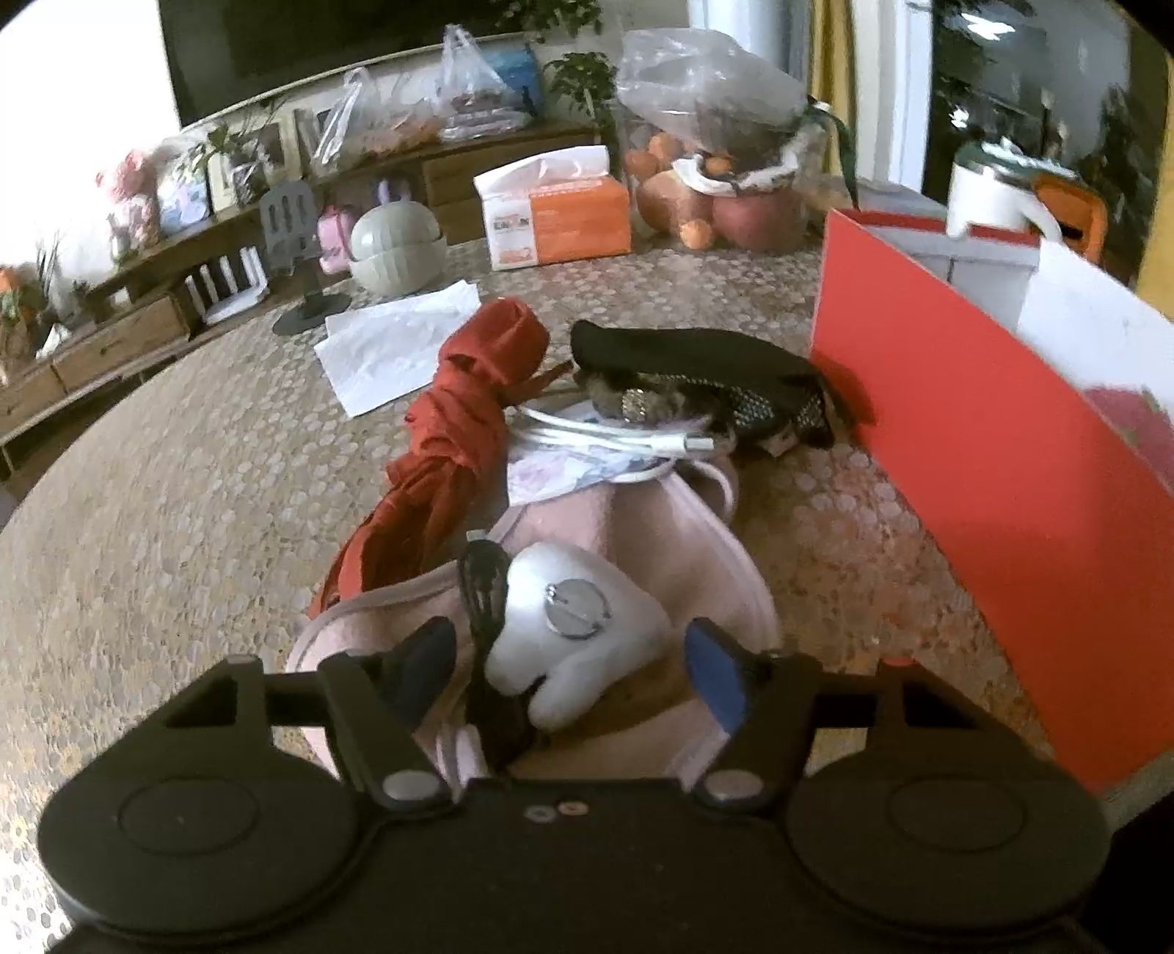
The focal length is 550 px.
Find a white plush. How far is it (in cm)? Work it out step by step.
Pixel: (527, 650)
Edge pixels: (505, 694), (620, 571)
Span in pixels = sqrt((620 - 505)^2 + (694 - 571)^2) = 168 px
Physical span: about 4.8 cm
Distance from the camera = focal length * physical span / span in pixels = 550 * 4.8 / 168 = 15.7 cm
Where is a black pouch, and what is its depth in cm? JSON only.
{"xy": [764, 389], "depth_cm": 22.4}
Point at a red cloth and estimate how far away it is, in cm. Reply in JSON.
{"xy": [491, 359], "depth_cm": 23.7}
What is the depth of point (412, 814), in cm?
5.4
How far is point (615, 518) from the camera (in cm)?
20.2
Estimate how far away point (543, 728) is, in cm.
14.4
